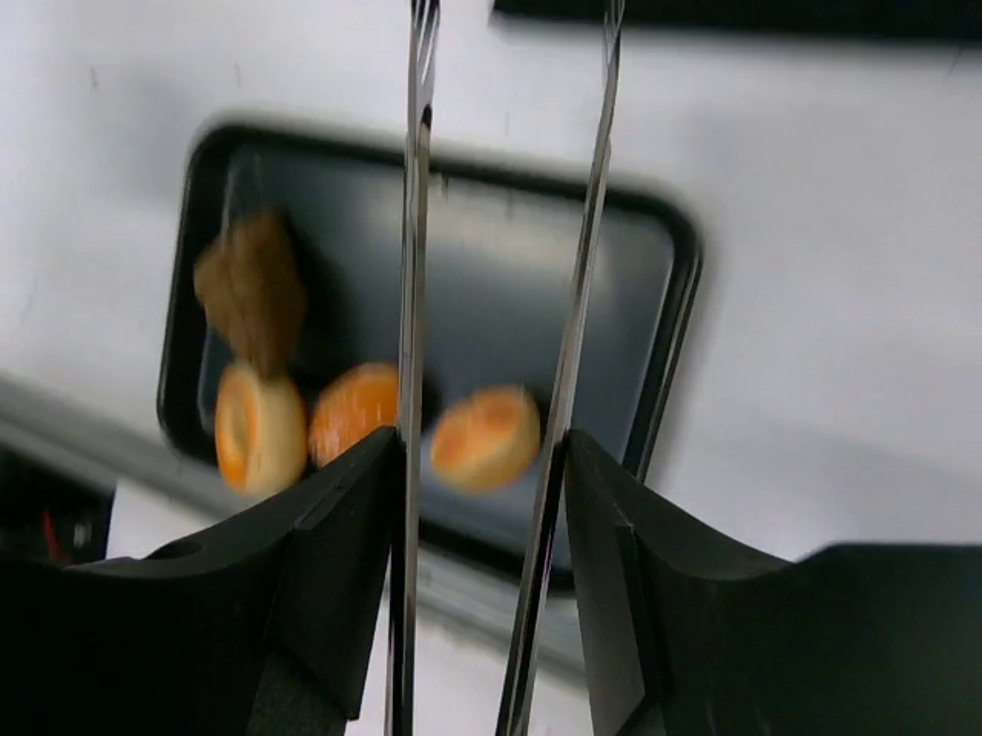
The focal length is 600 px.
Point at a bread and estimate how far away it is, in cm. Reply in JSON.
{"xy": [485, 437], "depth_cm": 31.6}
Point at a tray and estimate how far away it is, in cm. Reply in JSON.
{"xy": [502, 226], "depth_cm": 36.0}
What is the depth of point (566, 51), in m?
0.339
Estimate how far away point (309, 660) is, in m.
0.082
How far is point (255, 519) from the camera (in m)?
0.089
